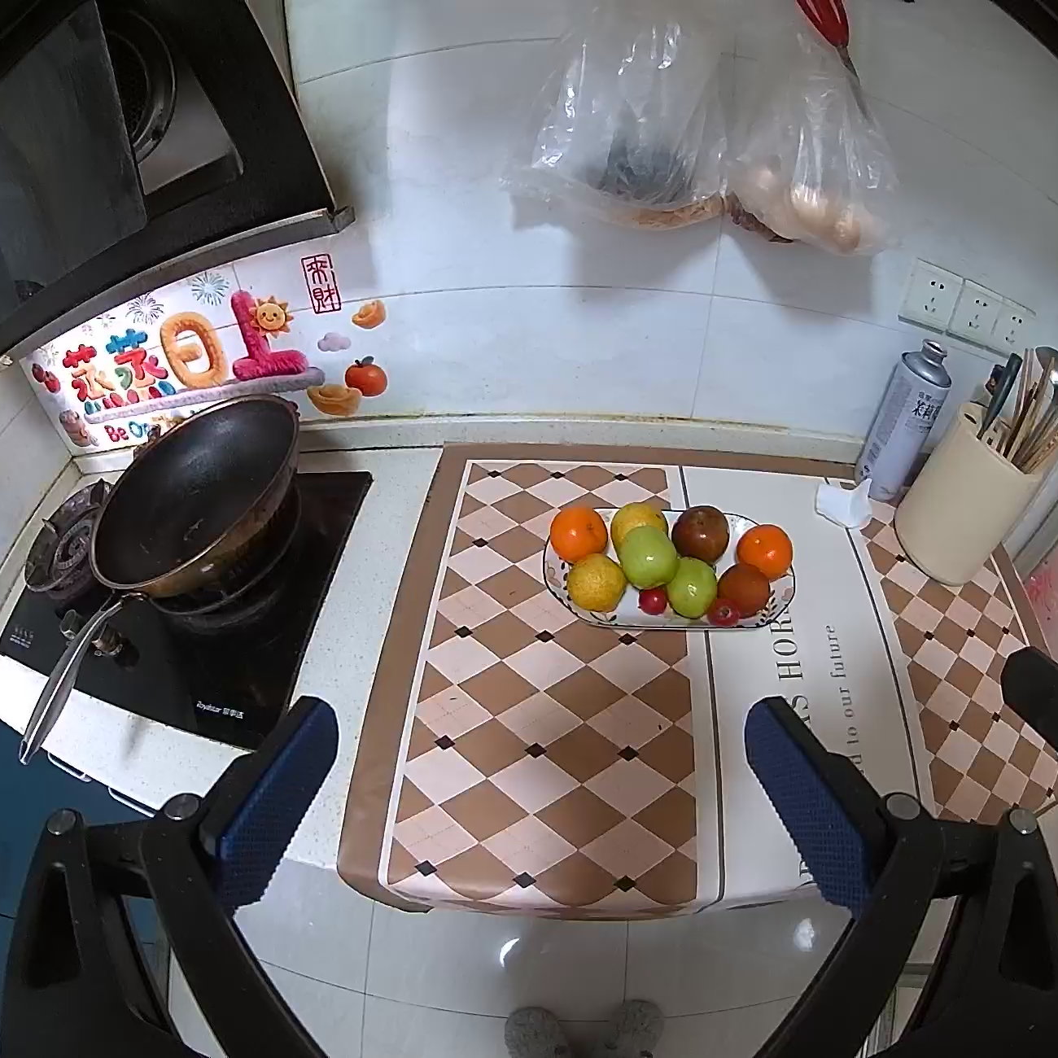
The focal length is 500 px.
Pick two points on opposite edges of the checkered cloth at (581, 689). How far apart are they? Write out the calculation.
True size ≈ 26.2 cm
Endpoints: (420, 685), (690, 693)
Size in pixels = √((690 − 420)² + (693 − 685)²) = 270 px
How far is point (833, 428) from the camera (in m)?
0.629
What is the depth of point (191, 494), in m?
0.551
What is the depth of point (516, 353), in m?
0.594
